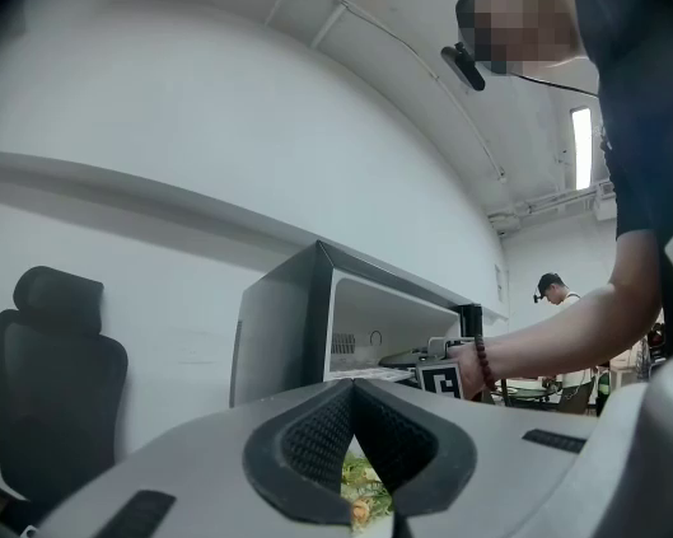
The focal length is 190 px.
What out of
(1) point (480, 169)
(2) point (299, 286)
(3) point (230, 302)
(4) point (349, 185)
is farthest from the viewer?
(1) point (480, 169)

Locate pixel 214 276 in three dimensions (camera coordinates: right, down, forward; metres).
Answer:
(-0.426, 0.021, 0.618)

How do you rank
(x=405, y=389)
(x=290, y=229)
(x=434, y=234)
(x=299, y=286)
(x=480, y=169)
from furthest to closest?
(x=480, y=169)
(x=434, y=234)
(x=290, y=229)
(x=299, y=286)
(x=405, y=389)

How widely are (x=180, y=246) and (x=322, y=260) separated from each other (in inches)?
26.07

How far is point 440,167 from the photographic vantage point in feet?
5.580

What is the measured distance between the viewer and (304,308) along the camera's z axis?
0.156 m

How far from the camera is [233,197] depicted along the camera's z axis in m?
0.602

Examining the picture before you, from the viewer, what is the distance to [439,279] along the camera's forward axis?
1197 mm

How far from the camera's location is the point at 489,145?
162.0 centimetres

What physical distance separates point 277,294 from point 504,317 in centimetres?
315.0

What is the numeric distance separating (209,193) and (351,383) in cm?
69.7

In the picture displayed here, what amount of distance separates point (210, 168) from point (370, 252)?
2.394 ft

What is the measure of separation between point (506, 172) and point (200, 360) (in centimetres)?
332.9

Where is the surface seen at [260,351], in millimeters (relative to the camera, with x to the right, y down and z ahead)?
(-98, 103, 223)

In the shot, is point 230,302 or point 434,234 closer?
point 230,302

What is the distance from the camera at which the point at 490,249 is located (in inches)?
84.12

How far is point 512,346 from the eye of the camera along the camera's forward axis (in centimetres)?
16.7

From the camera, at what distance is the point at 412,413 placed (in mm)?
60

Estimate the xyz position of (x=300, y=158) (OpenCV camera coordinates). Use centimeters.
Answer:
(-16.2, -48.9, 79.3)

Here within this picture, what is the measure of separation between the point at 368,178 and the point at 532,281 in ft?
10.336

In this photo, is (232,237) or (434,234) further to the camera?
(434,234)

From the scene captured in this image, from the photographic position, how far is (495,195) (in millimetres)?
2075
